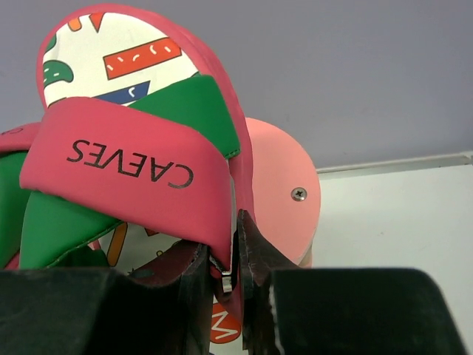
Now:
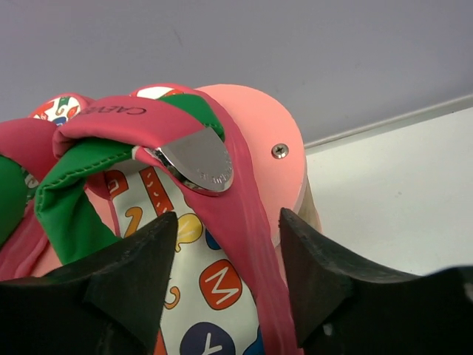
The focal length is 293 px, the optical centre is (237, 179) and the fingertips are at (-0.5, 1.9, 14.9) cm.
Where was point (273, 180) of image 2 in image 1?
[289, 221]
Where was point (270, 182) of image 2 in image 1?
[287, 222]
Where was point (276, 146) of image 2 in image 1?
[295, 190]
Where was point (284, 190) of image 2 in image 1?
[299, 232]
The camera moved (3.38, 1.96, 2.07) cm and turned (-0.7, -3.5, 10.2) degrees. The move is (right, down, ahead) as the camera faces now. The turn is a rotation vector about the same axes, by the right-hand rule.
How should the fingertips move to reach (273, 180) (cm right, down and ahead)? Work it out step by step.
Match in image 1: (289, 221)
Lens distortion: small
Without the rotation = (289, 221) rotated by (0.7, 3.5, -10.2) degrees = (314, 206)
Disparity in x = 314 − 273 = 41 px
Pixels from centre = 314 − 237 = 77 px
Depth = (focal length × move right − pixels from centre × move ahead) / disparity = (293 × 3.38 − 77 × 2.07) / 41 = (990.34 − 159.39) / 41 = 830.95 / 41 = 20.3 cm
Right of the camera = (x − centre x) × depth / focal length = (273 − 237) × 20.3 / 293 = 2.5 cm
Down from the camera = (y − centre y) × depth / focal length = (180 − 179) × 20.3 / 293 = 0.1 cm
From the fingertips = (right, down, depth) − fingertips = (2.5, 0.1, 20.3) − (-0.5, 1.9, 14.9) = (3.0, -1.8, 5.4) cm
Between the fingers? no
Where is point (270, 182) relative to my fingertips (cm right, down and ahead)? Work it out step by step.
Match in image 1: (287, 222)
Lens distortion: small
Without the rotation = (287, 222) rotated by (0.7, 3.5, -10.2) degrees = (312, 208)
Disparity in x = 312 − 270 = 42 px
Pixels from centre = 312 − 237 = 75 px
Depth = (focal length × move right − pixels from centre × move ahead) / disparity = (293 × 3.38 − 75 × 2.07) / 42 = (990.34 − 155.25) / 42 = 835.09 / 42 = 19.9 cm
Right of the camera = (x − centre x) × depth / focal length = (270 − 237) × 19.9 / 293 = 2.2 cm
Down from the camera = (y − centre y) × depth / focal length = (182 − 179) × 19.9 / 293 = 0.2 cm
From the fingertips = (right, down, depth) − fingertips = (2.2, 0.2, 19.9) − (-0.5, 1.9, 14.9) = (2.7, -1.7, 5.0) cm
Between the fingers? no
